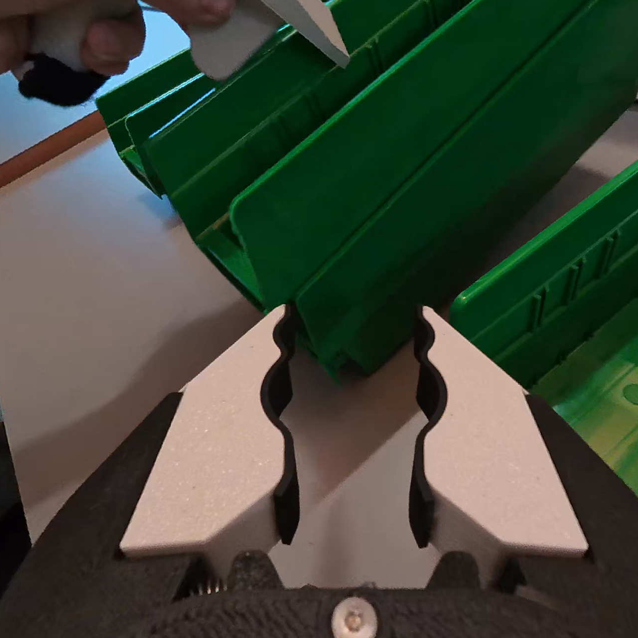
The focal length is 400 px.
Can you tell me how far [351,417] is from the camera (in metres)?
0.242

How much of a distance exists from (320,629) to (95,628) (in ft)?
0.098

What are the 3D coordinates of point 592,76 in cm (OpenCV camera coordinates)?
(15.4, -13.3, 21.8)

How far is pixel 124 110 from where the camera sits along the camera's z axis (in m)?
0.469

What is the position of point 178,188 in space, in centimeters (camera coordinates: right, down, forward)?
(-7.1, -6.6, 22.4)

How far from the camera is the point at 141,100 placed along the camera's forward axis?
1.554ft

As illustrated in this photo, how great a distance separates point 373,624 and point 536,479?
39mm

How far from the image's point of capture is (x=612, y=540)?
5.6cm

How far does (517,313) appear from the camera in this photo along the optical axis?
166mm

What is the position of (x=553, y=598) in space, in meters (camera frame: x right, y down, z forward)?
(0.033, 0.039, 0.050)

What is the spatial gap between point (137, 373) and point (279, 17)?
0.254 meters

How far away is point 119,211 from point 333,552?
18.27 inches

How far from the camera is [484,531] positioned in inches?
2.34

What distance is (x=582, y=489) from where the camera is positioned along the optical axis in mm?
64

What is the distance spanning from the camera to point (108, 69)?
0.216 metres

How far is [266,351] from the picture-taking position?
0.107 metres
